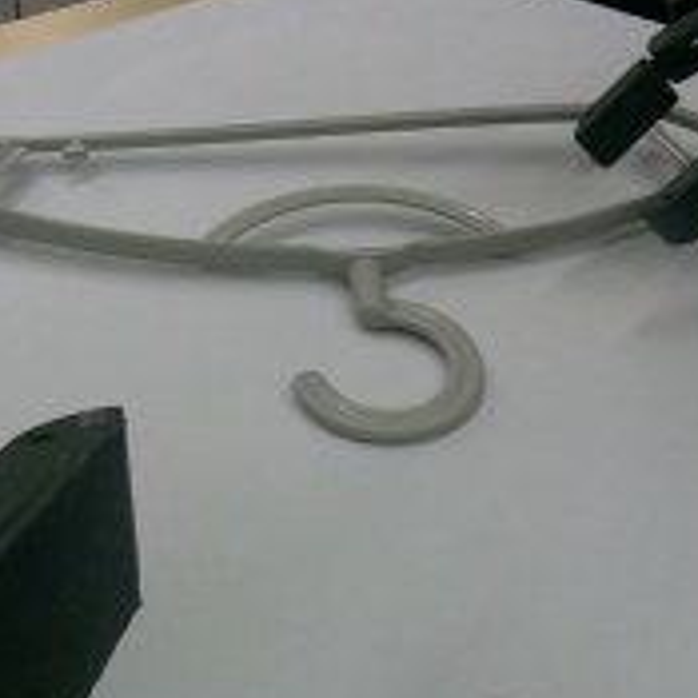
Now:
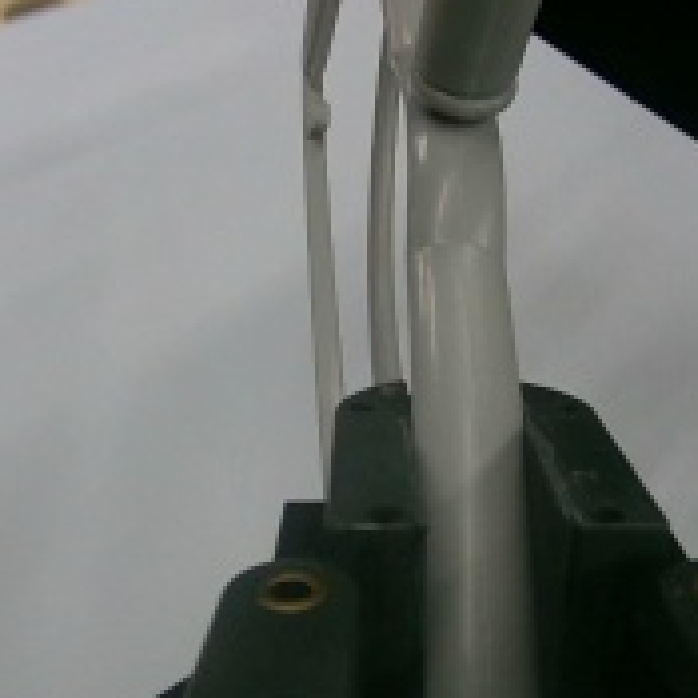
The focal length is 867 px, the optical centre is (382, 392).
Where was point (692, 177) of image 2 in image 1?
out of view
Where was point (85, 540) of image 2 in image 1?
[73, 371]
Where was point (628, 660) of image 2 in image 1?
on the gripper
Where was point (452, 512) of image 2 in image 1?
out of view
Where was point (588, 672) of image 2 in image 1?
on the gripper
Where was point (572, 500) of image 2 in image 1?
on the gripper
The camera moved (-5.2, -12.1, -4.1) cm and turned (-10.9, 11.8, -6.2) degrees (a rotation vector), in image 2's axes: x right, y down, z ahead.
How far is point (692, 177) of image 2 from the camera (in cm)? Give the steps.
Match in image 1: out of view, so can't triangulate
Depth: about 52.2 cm
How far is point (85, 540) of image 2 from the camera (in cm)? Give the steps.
Match in image 1: (73, 371)
Lens distortion: small
Without the rotation = (73, 371) rotated by (10.9, -11.8, 6.2) degrees = (-146, 143)
Disparity in y = 143 - 540 = -397 px
Pixels from centre = 143 - 392 = -249 px
Depth = (focal length * move down - pixels from centre * move ahead) / disparity = (867 * (-12.1) - (-249) * (-4.1)) / (-397) = (-10490.7 - 1020.9) / (-397) = -11511.6 / (-397) = 29.0 cm
